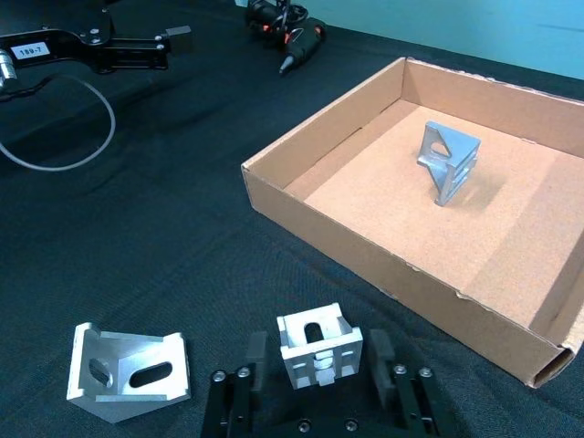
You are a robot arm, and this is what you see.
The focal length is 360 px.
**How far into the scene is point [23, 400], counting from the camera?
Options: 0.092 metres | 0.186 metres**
0.186 metres

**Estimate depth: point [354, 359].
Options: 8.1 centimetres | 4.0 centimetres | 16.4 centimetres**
16.4 centimetres

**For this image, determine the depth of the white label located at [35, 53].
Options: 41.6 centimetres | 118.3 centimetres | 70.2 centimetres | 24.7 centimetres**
24.7 centimetres

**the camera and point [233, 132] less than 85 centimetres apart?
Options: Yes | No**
Yes

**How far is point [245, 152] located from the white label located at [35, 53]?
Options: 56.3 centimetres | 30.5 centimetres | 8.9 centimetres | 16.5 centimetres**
16.5 centimetres

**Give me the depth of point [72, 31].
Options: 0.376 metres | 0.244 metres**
0.244 metres

